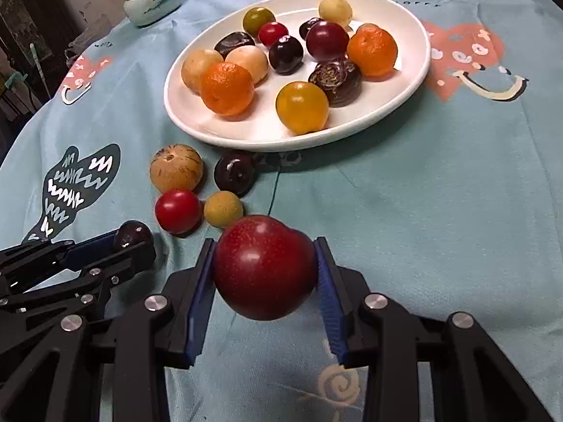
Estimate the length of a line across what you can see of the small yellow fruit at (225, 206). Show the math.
Actual span ≈ 2.6 cm
Opposite edges: (206, 220), (238, 198)
Span in the image = √((238 - 206)² + (220 - 198)²) = 39 px
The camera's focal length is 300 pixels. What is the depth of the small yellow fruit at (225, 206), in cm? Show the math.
Depth = focal length × actual span / span in the image = 300 × 2.6 / 39 = 20.0 cm
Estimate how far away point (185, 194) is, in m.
0.201
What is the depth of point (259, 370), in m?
0.138
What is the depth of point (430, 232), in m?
0.157
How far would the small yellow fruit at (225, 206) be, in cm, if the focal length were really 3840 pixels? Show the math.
Depth = focal length × actual span / span in the image = 3840 × 2.6 / 39 = 256.0 cm
